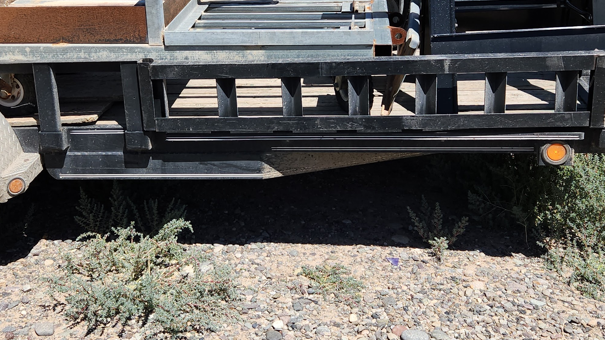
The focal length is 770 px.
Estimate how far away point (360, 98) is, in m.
3.729
